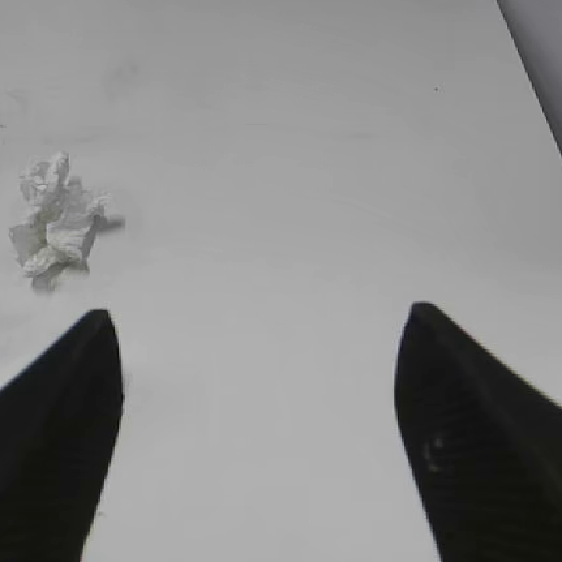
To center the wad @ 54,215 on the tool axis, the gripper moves 11.7 cm to the left and 7.5 cm down.
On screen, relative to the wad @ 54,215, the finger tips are lower.
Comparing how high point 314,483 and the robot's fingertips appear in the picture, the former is lower.
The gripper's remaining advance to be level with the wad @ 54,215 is 24.3 cm.
